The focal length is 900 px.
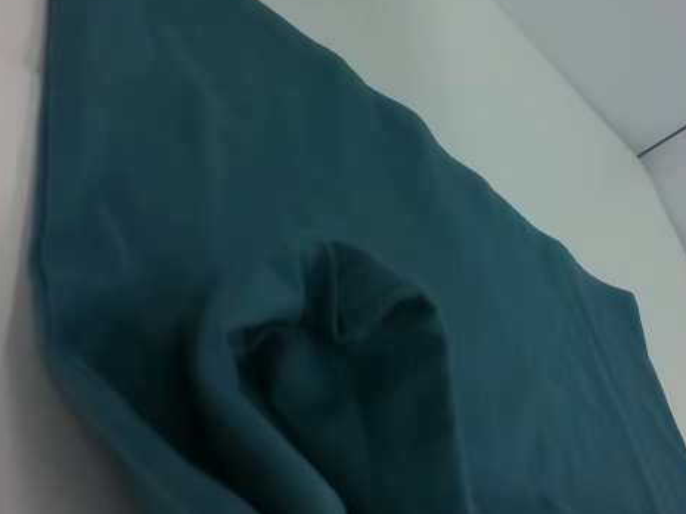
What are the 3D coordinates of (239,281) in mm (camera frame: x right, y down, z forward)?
(-36, 8, 309)

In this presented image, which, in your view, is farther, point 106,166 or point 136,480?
point 106,166

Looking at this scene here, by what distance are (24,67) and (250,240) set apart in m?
0.099

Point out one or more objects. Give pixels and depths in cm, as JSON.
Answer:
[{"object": "raised pucker", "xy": [347, 305], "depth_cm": 31.7}]

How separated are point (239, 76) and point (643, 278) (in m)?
0.531

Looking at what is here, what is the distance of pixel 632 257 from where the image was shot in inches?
32.31

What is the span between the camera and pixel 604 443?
20.28 inches

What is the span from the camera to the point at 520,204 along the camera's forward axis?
2.106ft

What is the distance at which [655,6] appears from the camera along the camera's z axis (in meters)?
0.960

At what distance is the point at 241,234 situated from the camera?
0.337 meters

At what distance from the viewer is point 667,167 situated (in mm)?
1100

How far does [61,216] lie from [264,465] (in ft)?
0.311

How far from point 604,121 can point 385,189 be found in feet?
2.245

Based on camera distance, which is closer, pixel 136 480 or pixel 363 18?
pixel 136 480

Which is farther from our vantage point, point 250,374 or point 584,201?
point 584,201

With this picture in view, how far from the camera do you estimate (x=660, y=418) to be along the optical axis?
0.613 meters

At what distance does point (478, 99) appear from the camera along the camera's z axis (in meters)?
0.702

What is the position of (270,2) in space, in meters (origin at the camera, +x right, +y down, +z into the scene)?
(-0.039, -0.137, 0.483)
